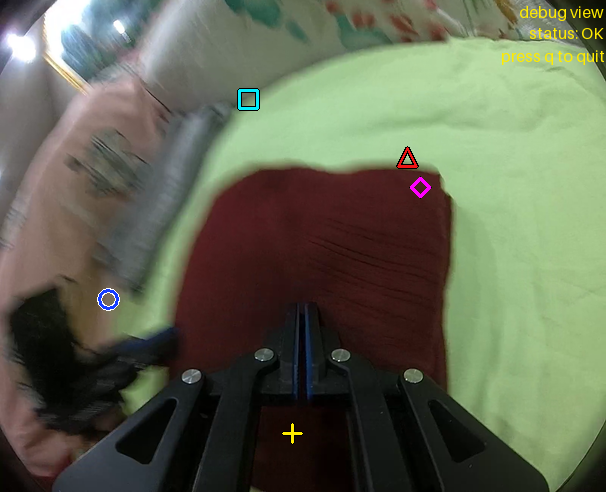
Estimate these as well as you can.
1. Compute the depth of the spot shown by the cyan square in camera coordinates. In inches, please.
~17.6 in
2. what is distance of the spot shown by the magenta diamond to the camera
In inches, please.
~5.0 in
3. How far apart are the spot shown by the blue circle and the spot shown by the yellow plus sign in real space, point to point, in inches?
~24.7 in
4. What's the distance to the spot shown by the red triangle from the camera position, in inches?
~7.5 in
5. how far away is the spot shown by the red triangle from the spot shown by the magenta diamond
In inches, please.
~3.2 in
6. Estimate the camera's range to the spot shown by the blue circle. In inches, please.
~18.0 in
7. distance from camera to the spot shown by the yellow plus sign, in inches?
~3.4 in
